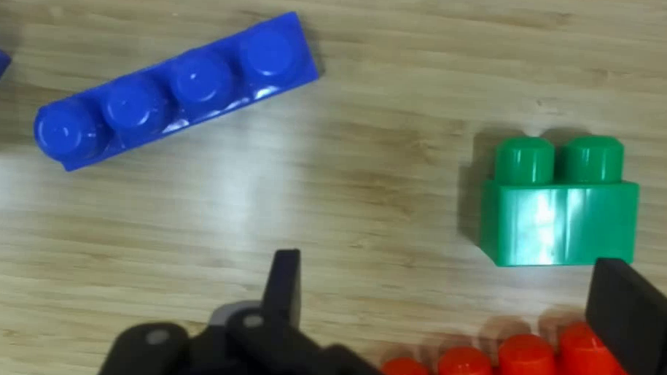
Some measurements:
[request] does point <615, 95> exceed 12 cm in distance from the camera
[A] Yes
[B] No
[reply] [A] Yes
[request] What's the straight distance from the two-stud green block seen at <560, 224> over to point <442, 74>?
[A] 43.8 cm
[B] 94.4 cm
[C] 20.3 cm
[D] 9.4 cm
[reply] [D] 9.4 cm
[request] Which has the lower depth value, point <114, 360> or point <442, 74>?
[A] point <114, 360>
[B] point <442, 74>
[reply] [A] point <114, 360>
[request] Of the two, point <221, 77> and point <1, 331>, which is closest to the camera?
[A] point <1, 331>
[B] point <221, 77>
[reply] [B] point <221, 77>
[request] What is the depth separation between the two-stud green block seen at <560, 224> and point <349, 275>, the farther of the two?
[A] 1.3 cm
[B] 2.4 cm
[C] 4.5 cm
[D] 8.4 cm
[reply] [C] 4.5 cm
